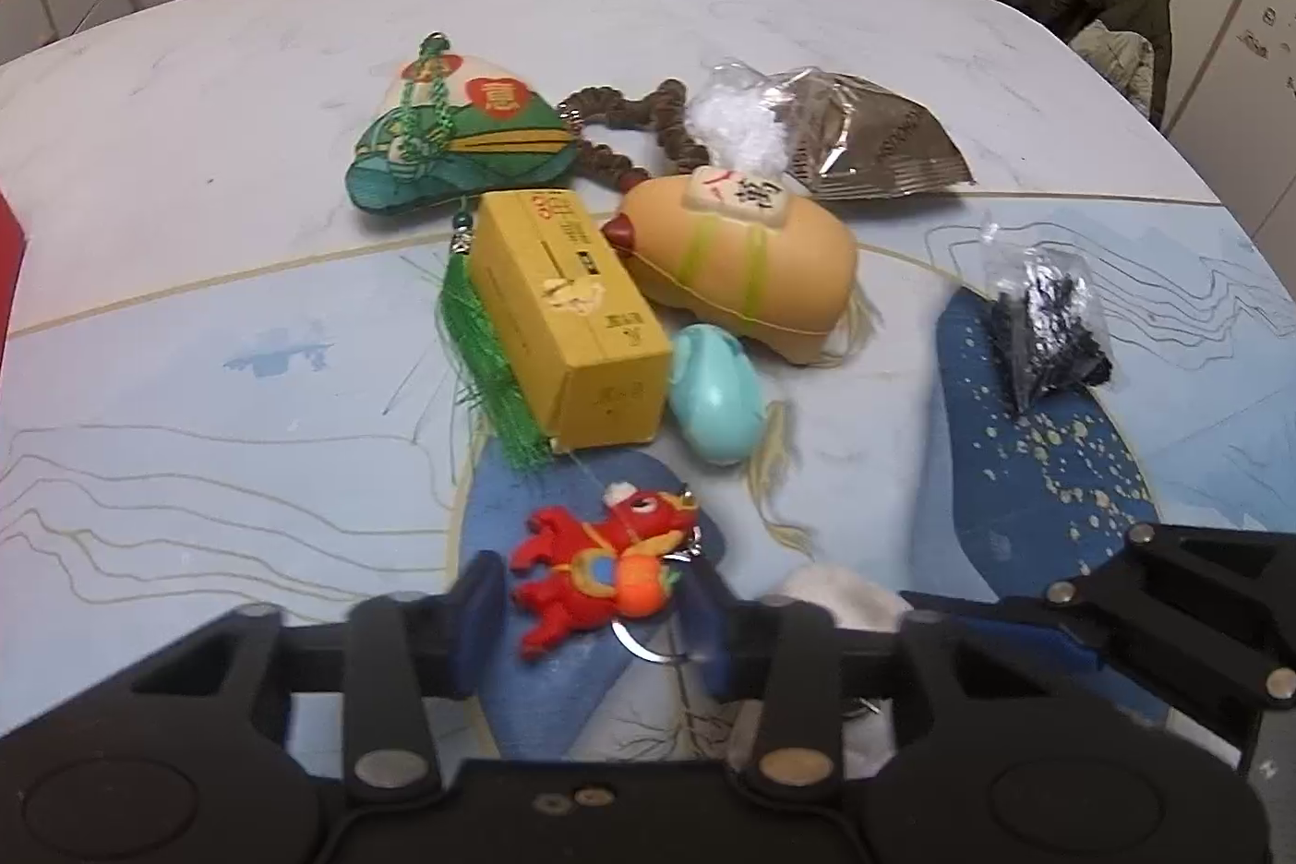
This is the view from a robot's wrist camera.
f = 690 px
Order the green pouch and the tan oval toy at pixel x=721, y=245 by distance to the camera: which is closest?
The tan oval toy

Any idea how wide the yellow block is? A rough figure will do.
About 4 centimeters

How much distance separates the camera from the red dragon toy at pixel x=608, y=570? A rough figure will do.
About 16 centimeters

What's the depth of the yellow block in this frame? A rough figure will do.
About 17 centimeters

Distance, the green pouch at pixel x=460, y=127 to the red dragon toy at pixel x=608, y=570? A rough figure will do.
About 15 centimeters

